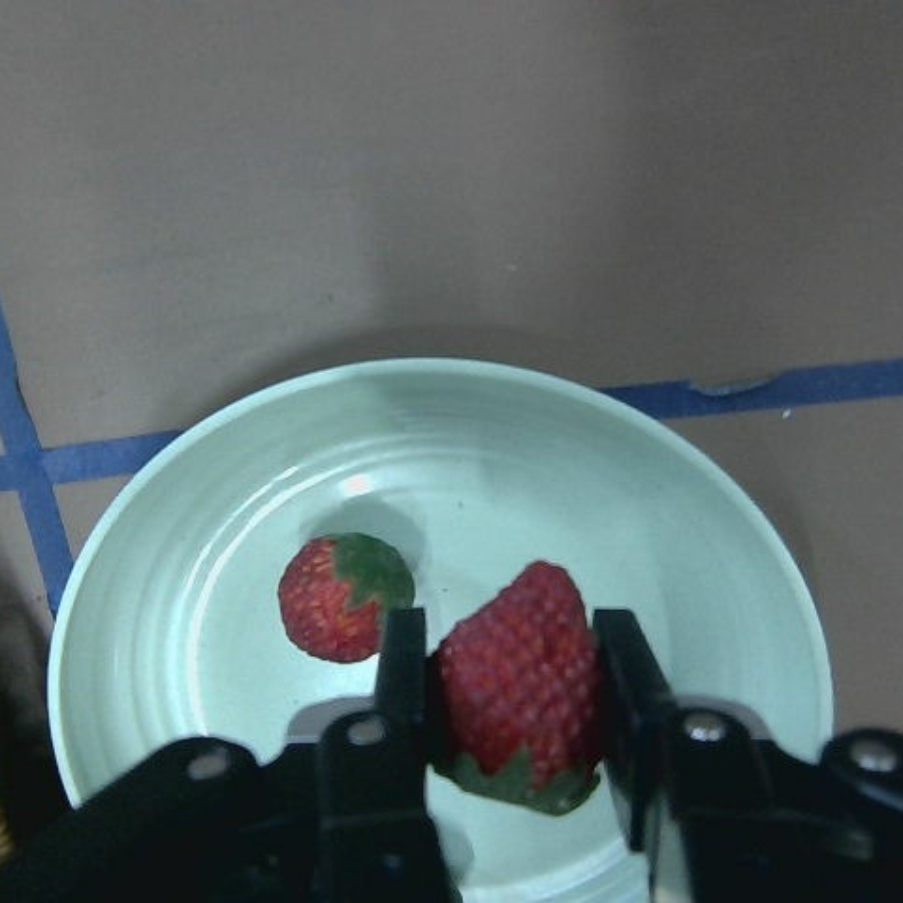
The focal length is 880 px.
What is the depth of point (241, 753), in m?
0.11
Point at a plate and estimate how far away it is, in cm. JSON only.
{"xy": [486, 469], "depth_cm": 21.8}
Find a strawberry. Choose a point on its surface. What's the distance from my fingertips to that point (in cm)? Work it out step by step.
Where the fingertips would meet: pixel (513, 662), depth ≈ 15.9 cm
Strawberry: pixel (341, 584), depth ≈ 20.3 cm
Forward = object depth − fingertip depth = 20.3 − 15.9 = 4.4 cm
Right of the fingertips ≈ -3.7 cm
Down from the fingertips ≈ -0.7 cm
Straight-line distance = √(forward² + right² + down²) = √(4.4² + (-3.7)² + (-0.7)²) = 5.8 cm
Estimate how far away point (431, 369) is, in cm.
19.2
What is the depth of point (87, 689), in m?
0.22
